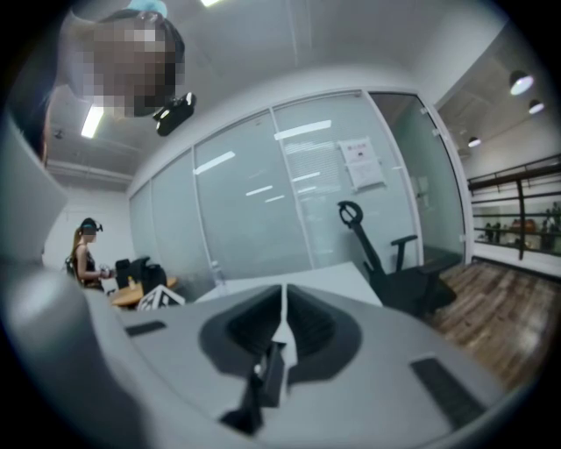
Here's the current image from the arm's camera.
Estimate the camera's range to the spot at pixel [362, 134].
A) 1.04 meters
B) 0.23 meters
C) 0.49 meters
A
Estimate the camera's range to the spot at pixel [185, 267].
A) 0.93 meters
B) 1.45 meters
B
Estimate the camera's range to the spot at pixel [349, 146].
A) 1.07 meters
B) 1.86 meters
A
